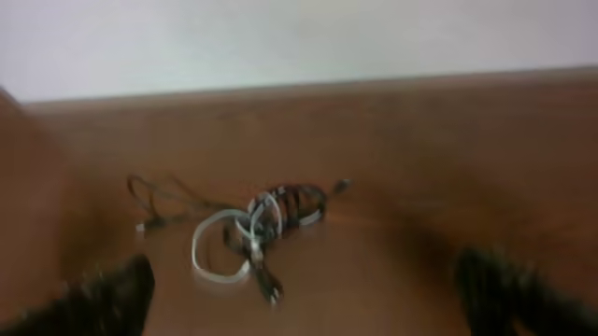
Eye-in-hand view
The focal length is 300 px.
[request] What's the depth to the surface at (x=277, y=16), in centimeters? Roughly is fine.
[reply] 55
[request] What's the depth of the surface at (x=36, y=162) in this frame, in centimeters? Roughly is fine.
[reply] 66
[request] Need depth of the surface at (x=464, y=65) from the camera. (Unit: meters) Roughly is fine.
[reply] 0.57
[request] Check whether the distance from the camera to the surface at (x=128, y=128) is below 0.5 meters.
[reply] No
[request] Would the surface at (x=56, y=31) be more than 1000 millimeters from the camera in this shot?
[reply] No
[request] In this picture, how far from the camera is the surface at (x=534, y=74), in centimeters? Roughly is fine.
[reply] 54
